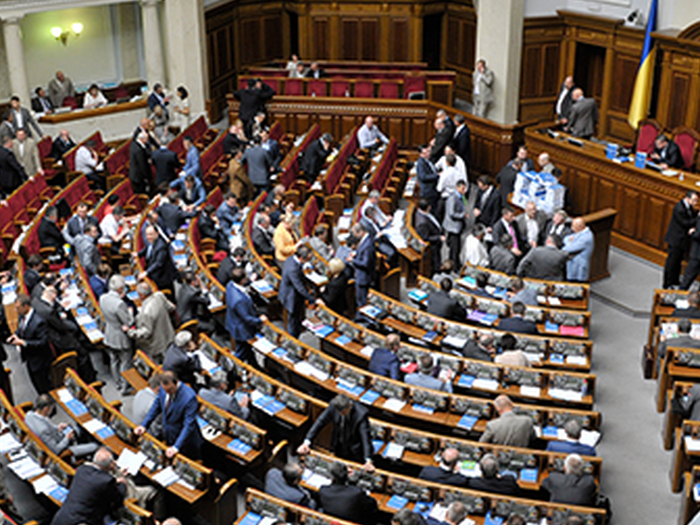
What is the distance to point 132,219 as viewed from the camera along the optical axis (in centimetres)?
1239

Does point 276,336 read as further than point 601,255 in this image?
No

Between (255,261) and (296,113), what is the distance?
749 cm

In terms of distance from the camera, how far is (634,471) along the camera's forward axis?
8.69 metres

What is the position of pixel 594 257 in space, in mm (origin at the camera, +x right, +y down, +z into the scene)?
(3286, -73, 12732)

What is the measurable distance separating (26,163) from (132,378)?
7022 millimetres

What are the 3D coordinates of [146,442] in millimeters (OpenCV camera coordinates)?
(-1592, 1411, 7157)

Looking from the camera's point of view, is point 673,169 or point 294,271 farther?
point 673,169

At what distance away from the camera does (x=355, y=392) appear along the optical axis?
8.29m

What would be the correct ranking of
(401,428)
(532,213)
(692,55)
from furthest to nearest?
(692,55), (532,213), (401,428)

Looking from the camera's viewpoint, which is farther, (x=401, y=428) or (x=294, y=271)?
(x=294, y=271)

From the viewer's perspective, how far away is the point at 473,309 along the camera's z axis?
1013cm

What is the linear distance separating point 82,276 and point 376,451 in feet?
14.6

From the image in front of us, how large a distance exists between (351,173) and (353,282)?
4141 mm

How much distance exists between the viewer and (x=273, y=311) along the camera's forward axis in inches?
415

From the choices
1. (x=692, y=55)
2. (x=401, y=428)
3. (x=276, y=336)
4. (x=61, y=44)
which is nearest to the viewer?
(x=401, y=428)

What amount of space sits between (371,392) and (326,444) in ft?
2.08

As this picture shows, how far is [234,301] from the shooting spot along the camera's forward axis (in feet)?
29.6

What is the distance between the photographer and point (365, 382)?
8363mm

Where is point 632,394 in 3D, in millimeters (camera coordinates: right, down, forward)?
(2983, 1402, 10064)

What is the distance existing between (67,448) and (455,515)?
10.2ft

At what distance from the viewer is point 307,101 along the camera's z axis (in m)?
17.7

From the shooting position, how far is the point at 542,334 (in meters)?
9.66
